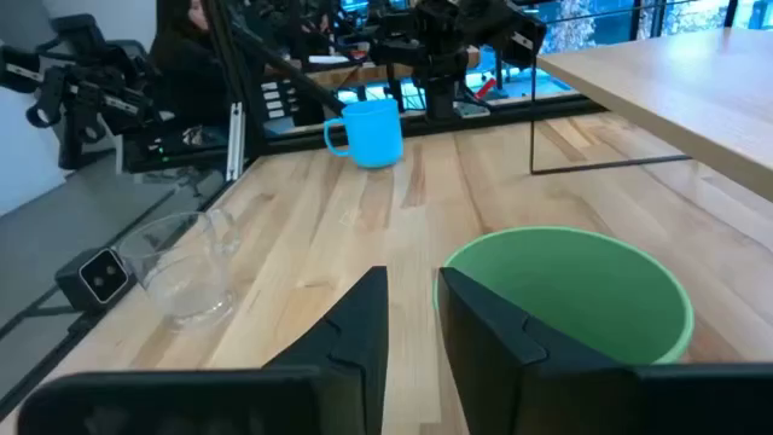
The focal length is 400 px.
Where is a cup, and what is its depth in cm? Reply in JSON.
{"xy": [175, 254], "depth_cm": 31.2}
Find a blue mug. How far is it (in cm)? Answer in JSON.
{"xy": [371, 116], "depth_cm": 56.3}
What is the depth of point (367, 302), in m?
0.081
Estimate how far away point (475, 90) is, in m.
0.745
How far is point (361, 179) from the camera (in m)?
0.590
